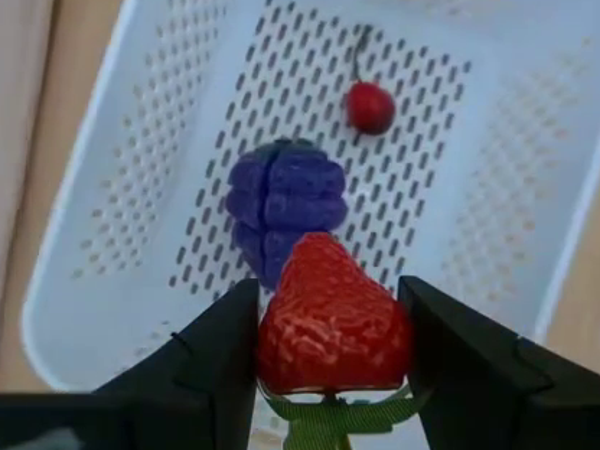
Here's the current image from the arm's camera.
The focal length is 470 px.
1. Tell me the depth offset from the red toy strawberry seen at (332, 322) to the small red cherry seen at (368, 106). Report lengths in mm. A rough figure will do.
~119 millimeters
2. Tell me the depth offset from the spot at (336, 369) to the spot at (524, 36). Report lengths in mm. A rough figure will do.
~110 millimeters
3. Tell me the depth offset from the spot at (381, 414) to the spot at (15, 58). Report lengths in mm. A rough figure will do.
~127 millimeters
4. Work out whether the spot at (251, 204) or the spot at (318, 335) is the more distant one.
the spot at (251, 204)
5. How far is the spot at (369, 131) from me, looking through this camera in mm? A rough figure will do.
~219 millimeters
6. The red toy strawberry seen at (332, 322) from the small red cherry seen at (368, 106), distance in mm? A rough figure will do.
~141 millimeters
